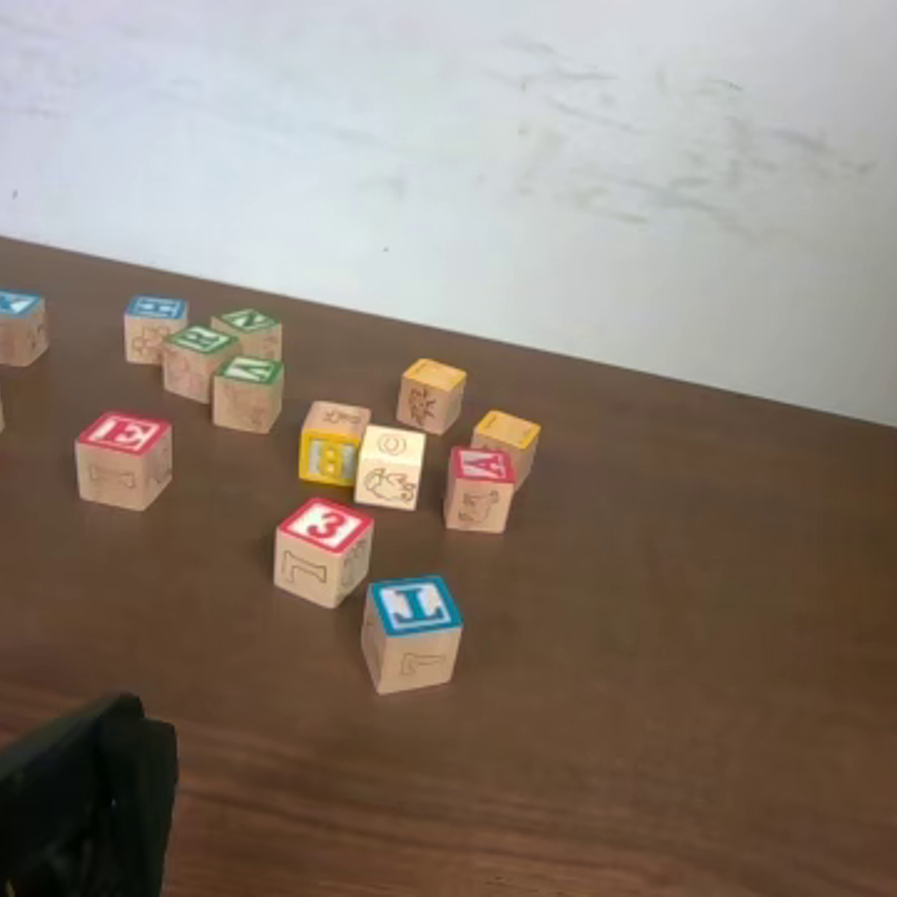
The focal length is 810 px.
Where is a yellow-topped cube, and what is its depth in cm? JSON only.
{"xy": [504, 437], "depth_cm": 43.8}
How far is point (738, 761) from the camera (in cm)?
32.1
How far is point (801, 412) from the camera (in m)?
0.637
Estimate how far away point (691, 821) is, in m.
0.292
